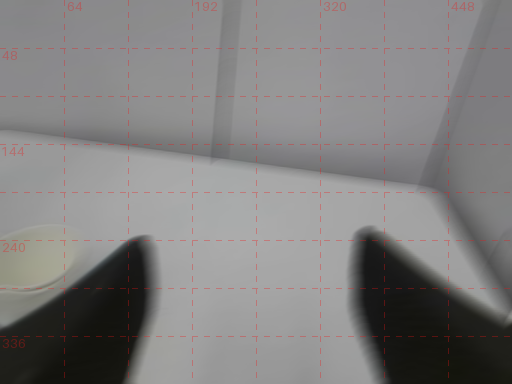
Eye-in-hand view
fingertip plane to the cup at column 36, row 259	19 centimetres.
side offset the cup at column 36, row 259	Left: 19 centimetres.
